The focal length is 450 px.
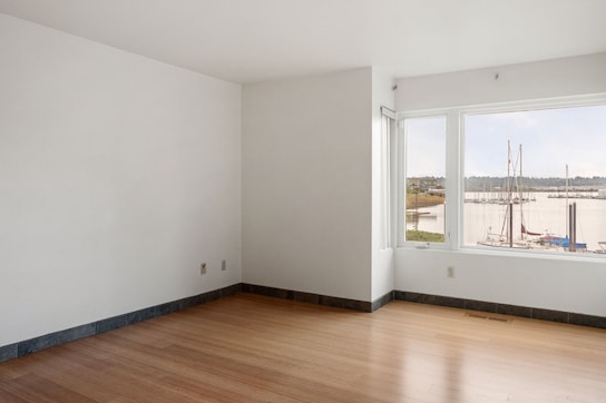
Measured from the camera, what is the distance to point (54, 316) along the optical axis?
3.58 meters

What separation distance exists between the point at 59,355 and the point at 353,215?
9.61 ft

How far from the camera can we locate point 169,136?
4595 mm

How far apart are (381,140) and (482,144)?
1.09 metres

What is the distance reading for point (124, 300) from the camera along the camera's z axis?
13.6 feet

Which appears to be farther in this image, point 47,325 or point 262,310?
point 262,310

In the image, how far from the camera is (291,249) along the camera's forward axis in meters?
5.20

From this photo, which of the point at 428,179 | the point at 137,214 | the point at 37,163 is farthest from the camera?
the point at 428,179

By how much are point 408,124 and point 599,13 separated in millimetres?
2250

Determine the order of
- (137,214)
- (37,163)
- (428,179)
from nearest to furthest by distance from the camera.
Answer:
(37,163)
(137,214)
(428,179)

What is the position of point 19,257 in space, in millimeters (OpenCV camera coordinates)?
(-2124, 421, 3343)

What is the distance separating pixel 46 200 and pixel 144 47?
5.20ft

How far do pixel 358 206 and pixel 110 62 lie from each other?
2.75 meters

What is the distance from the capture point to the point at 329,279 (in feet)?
16.2

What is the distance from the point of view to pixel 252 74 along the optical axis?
4961mm

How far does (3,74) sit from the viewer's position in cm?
324

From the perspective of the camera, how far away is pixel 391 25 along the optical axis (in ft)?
11.3

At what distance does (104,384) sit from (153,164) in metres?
2.17

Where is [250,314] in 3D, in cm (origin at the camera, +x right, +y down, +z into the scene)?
(-54, 116, 458)

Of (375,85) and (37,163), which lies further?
(375,85)

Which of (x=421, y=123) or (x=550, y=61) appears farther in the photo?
(x=421, y=123)

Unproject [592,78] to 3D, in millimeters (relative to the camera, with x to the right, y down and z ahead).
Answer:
(2703, -1152, 4170)

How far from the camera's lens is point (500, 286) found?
4608 mm
